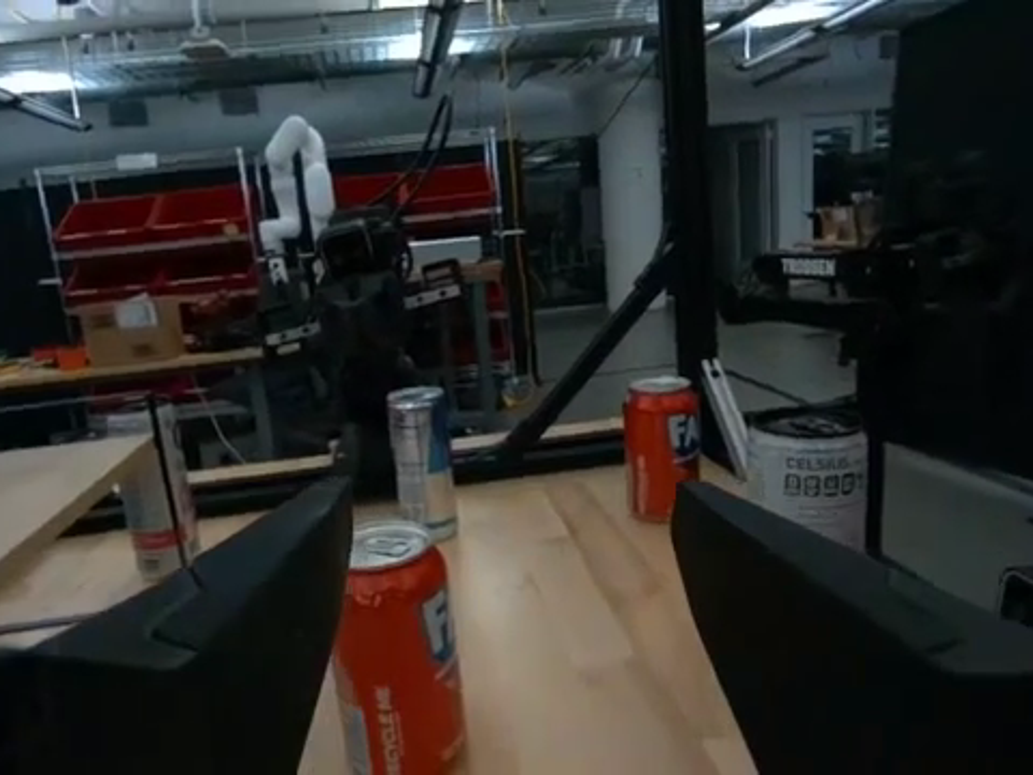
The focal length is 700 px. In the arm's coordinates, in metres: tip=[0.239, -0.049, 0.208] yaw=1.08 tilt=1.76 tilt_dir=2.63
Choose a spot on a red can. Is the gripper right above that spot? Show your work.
Red can: pixel (399, 644)
Spot straight below the gripper: below the picture
Gap right in the picture: about -0.051 m
Gap up in the picture: about 0.201 m
Picture right, in the arm's axes = (cos(yaw), sin(yaw)) = (cos(1.08), sin(1.08)) = (0.471, 0.882)
Picture up, in the arm's axes = (-sin(yaw), cos(yaw)) = (-0.882, 0.471)
Move = gap right * picture right + gap up * picture up = -0.051 * (0.471, 0.882) + 0.201 * (-0.882, 0.471) = (-0.201, 0.050) m
New position = tip + move = (0.239, -0.049) + (-0.201, 0.050) = (0.038, 0.001) m
Distance to move = sqrt((-0.201)^2 + 0.050^2) = 0.207 m
Lined up (within 0.02 m)? 0.207 >= 0.02, so no
